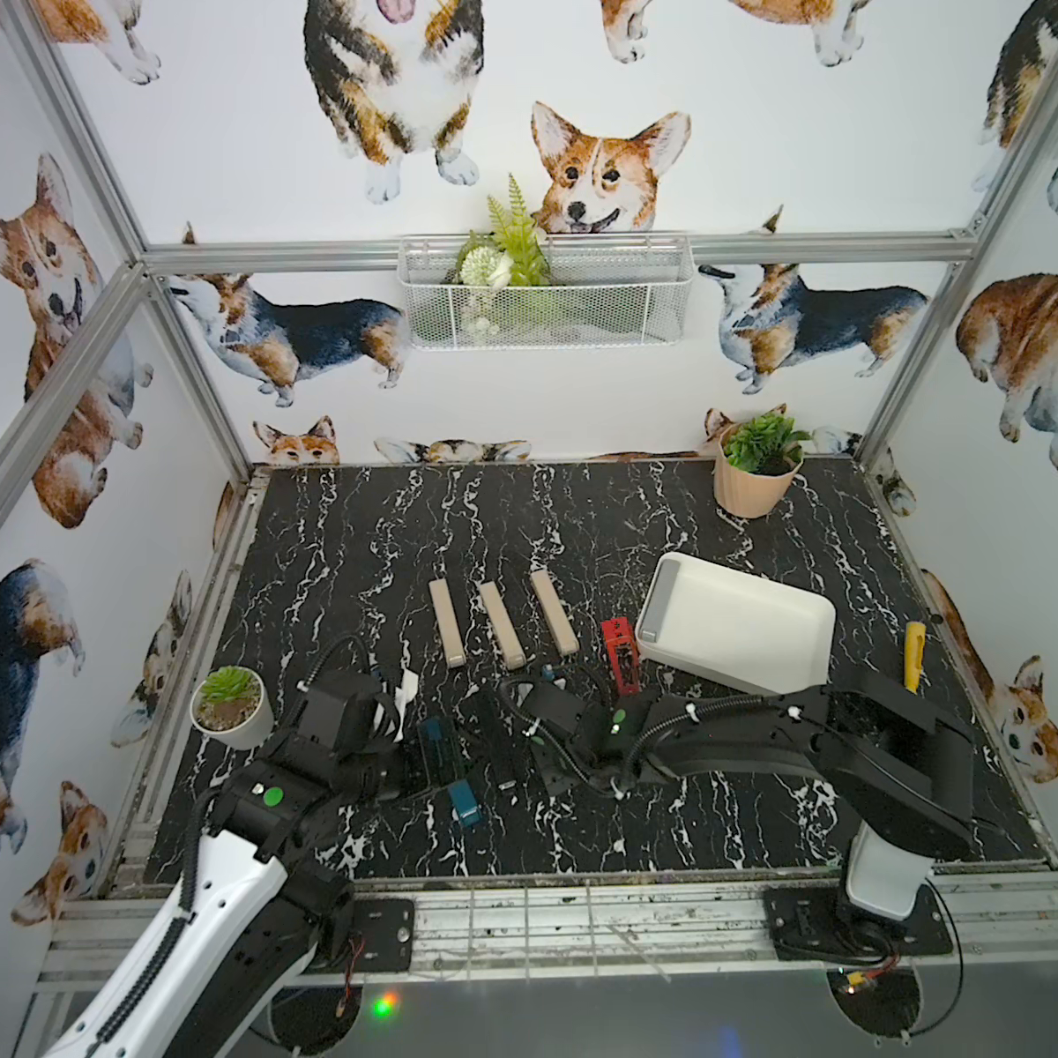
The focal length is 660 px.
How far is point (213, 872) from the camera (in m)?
0.498
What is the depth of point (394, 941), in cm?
74.9
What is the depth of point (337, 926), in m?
0.655
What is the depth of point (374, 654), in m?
0.990
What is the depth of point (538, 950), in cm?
74.2
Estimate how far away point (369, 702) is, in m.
0.610
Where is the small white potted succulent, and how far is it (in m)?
(232, 706), 0.848 m
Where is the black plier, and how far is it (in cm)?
(505, 765), 88.0 cm
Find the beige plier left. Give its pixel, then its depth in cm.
(451, 630), 98.3 cm
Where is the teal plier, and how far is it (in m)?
(466, 808), 0.824 m
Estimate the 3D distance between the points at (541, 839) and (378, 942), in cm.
21.6
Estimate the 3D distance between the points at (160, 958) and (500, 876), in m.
0.432
